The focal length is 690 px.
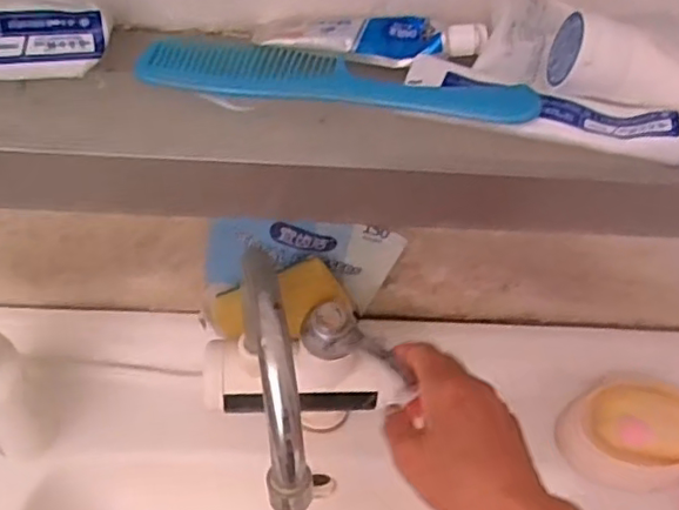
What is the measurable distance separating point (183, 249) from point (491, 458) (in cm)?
29.4

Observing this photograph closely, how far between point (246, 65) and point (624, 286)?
39.5cm

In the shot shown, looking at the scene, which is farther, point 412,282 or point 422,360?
point 412,282

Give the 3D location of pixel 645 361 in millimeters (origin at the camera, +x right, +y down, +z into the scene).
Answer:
(294, 102, 667)

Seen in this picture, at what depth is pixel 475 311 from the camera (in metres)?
0.620

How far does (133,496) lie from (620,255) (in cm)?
44.7

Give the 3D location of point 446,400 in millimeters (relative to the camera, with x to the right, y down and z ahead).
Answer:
(62, 83, 397)

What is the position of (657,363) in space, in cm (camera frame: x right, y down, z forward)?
(30.4, 10.4, 66.3)

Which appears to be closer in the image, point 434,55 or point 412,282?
point 434,55

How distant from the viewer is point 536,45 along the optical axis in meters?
0.378

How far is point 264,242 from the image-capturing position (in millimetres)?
520

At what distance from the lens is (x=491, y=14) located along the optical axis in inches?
15.27

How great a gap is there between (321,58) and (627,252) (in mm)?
322

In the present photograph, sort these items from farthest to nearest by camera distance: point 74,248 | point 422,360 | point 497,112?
point 74,248 > point 422,360 > point 497,112

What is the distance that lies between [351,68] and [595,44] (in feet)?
0.407

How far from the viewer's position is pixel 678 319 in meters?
0.633

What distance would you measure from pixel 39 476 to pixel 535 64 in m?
0.470

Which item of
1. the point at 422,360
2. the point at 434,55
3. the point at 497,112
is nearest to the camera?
the point at 497,112

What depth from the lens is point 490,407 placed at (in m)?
0.406

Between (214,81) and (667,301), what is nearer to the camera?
(214,81)

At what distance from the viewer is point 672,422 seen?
575 mm

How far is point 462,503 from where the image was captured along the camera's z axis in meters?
0.372

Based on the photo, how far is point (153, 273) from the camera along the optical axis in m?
0.581
